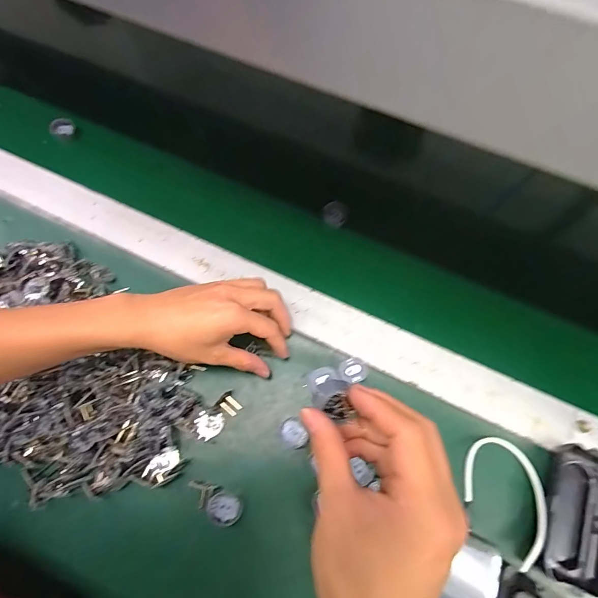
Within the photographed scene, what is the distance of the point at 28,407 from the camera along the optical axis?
0.34 m

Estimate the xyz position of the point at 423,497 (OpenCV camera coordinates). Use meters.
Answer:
(0.059, 0.093, 0.171)

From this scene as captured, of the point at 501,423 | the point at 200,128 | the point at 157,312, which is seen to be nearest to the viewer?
the point at 157,312

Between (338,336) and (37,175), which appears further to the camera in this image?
(37,175)

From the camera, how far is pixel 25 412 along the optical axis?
33.7 centimetres

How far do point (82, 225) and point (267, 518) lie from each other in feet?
1.25

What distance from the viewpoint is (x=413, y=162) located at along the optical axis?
0.95 metres

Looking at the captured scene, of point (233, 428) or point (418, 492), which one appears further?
point (233, 428)

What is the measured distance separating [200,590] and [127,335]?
0.723 ft

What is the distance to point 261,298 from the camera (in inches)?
13.37

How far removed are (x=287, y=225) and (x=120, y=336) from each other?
0.25m

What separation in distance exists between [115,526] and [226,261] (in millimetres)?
276

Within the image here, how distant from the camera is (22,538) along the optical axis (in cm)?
32.4

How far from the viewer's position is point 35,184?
45.1 centimetres

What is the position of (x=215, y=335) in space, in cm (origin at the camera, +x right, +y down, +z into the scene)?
(-7.0, 3.1, 30.8)

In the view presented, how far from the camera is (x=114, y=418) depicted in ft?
1.11

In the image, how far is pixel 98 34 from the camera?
1024 mm

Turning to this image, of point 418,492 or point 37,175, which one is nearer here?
point 418,492

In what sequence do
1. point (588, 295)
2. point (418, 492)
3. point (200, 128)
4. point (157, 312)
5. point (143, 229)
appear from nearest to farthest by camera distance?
point (418, 492)
point (157, 312)
point (143, 229)
point (588, 295)
point (200, 128)

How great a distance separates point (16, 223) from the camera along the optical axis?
438mm

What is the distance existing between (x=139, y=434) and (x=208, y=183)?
31.9 centimetres

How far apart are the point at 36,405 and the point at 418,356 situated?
1.211 feet

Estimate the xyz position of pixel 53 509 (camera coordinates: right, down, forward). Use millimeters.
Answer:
(-224, 192, 332)
